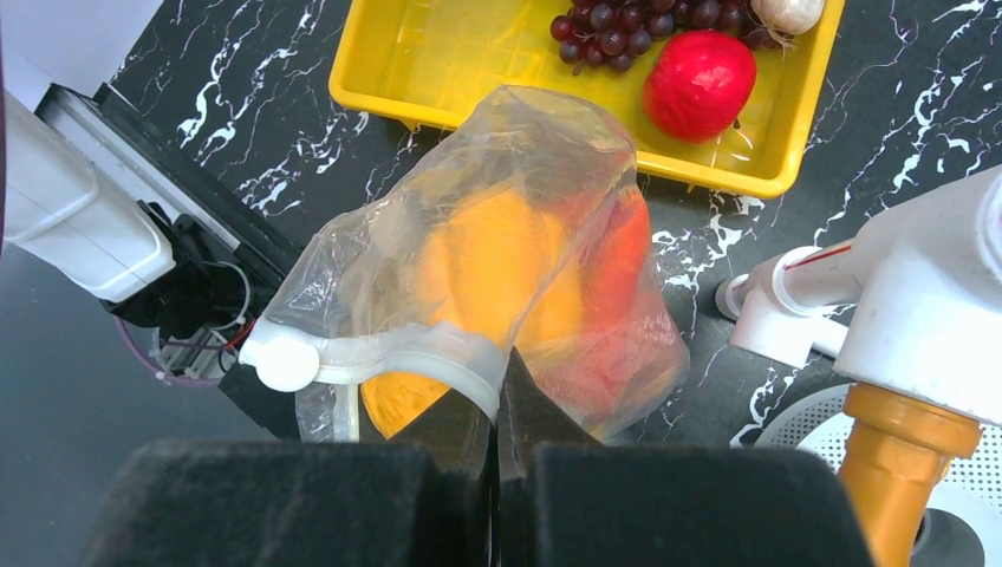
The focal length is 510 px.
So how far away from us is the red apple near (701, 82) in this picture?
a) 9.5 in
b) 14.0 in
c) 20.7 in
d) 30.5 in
b) 14.0 in
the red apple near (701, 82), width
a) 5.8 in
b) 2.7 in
b) 2.7 in
